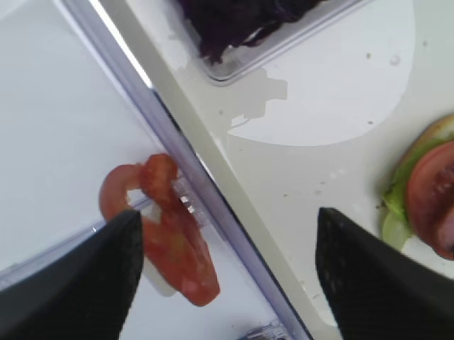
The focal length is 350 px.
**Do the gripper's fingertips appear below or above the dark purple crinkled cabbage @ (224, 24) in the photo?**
Below

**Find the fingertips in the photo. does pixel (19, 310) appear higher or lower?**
Lower

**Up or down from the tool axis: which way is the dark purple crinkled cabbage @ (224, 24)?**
Up

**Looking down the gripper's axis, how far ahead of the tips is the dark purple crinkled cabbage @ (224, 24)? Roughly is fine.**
About 6cm

